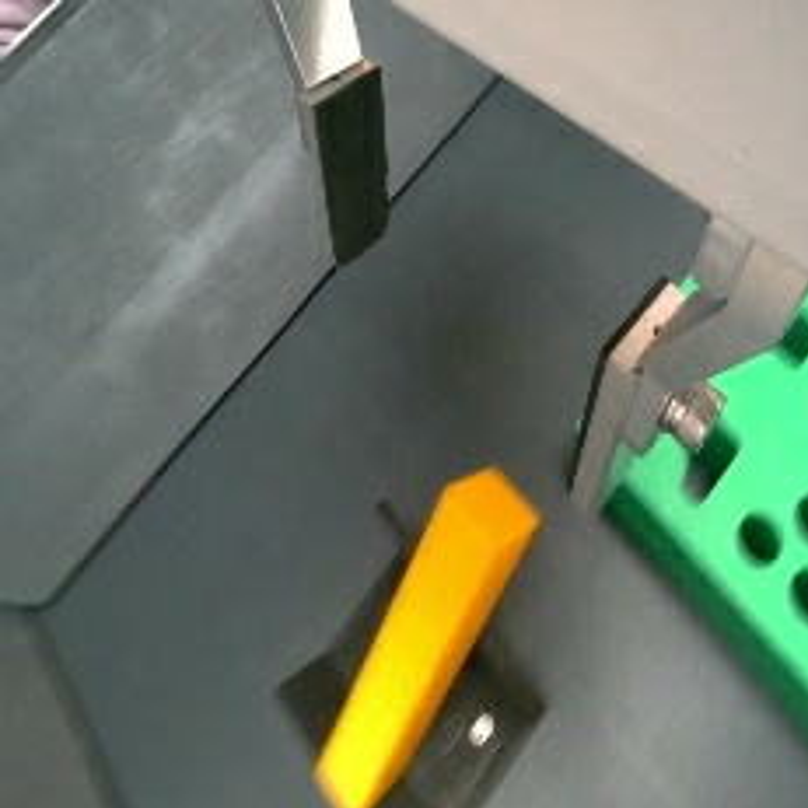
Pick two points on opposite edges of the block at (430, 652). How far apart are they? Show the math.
True size ≈ 3.9 cm
Endpoints: (383, 627), (457, 667)
Size in pixels = √((457 - 383)² + (667 - 627)²) = 84 px
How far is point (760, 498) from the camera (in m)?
0.29
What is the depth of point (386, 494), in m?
0.38
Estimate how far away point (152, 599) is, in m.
0.39
